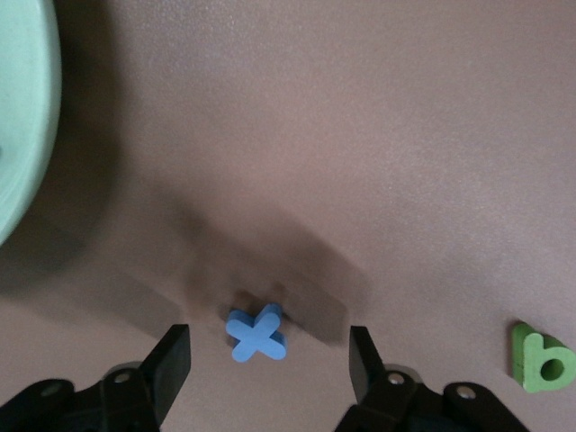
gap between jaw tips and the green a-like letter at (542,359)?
12 centimetres

